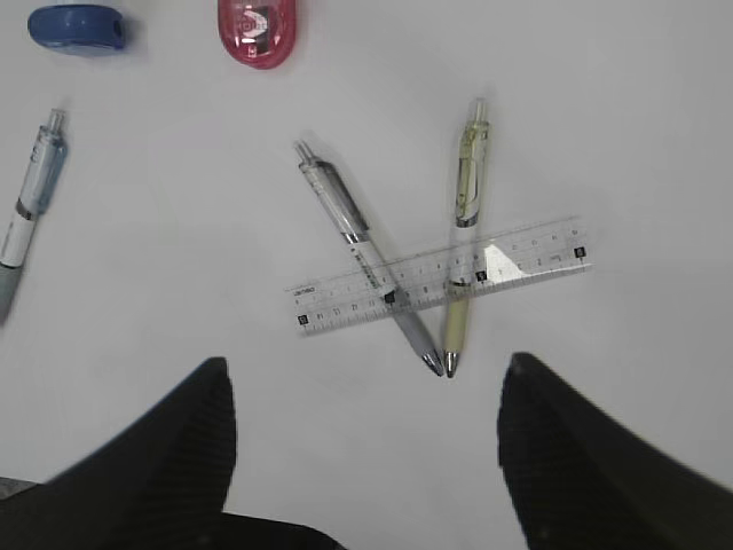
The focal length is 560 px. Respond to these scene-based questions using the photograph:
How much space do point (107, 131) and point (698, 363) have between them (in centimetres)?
34.4

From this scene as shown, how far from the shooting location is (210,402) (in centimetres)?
10.1

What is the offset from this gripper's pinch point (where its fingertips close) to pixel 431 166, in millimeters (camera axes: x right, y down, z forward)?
(34, -71, 176)

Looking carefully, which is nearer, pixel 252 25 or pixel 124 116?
pixel 252 25

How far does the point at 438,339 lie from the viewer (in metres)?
0.315

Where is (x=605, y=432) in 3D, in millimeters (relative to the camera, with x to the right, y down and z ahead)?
(36, 27, 86)

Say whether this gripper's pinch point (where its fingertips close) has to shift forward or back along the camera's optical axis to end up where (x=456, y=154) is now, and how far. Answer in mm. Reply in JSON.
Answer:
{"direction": "forward", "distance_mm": 173}

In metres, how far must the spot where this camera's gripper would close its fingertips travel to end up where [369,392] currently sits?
0.214

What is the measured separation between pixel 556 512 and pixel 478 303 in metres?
0.221

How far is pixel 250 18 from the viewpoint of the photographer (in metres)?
0.276

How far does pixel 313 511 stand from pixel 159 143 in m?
0.237

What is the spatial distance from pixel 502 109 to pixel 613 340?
0.448ft

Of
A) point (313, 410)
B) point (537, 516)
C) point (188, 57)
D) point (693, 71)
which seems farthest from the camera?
point (313, 410)

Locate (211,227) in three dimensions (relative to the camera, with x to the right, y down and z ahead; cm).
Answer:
(-9.0, -1.4, 32.0)

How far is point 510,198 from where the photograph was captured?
11.61 inches

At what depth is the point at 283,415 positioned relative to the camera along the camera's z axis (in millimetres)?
337

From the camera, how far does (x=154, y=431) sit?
3.44 inches

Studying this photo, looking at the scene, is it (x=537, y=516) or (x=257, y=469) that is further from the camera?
(x=257, y=469)

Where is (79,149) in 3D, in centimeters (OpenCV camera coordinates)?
(-16.4, -5.8, 32.1)

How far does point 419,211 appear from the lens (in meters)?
0.303

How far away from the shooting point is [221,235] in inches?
12.60

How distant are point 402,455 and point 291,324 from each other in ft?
0.333

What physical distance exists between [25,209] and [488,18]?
27.4cm

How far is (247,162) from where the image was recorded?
310 mm

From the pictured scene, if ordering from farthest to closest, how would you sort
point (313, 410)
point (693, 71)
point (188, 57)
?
point (313, 410) → point (188, 57) → point (693, 71)

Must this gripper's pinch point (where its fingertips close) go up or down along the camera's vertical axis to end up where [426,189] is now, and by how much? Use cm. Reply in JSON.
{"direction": "up", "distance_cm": 5.9}
